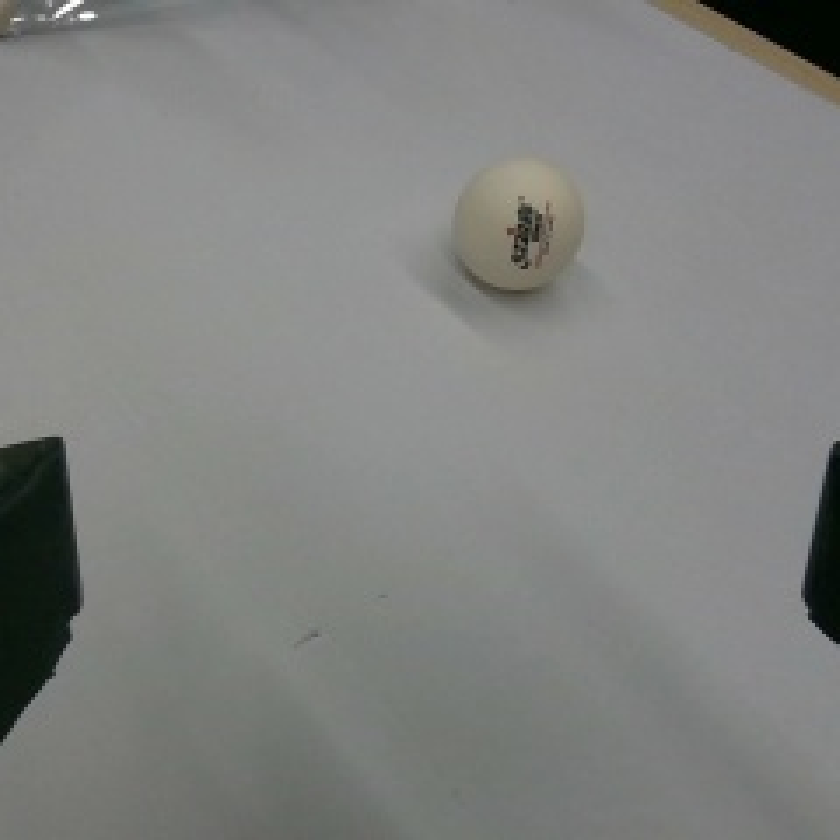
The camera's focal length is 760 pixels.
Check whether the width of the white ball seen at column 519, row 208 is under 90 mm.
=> yes
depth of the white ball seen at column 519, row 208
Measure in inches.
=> 8.5
